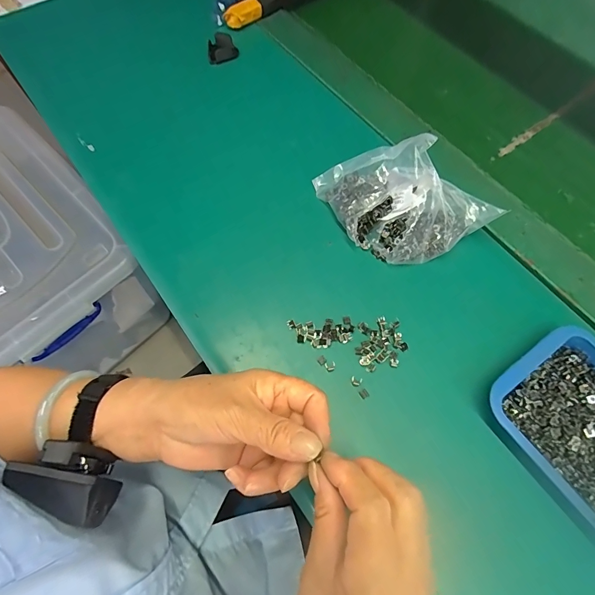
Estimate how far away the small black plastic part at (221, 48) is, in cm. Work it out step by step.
Edges: (219, 31), (219, 64)
Physical size ≈ 4.3 cm
Size in pixels = 64 - 31 = 33 px
Focal length ≈ 370 px
Depth = focal length * physical size / size in pixels = 370 * 4.3 / 33 = 48.2 cm
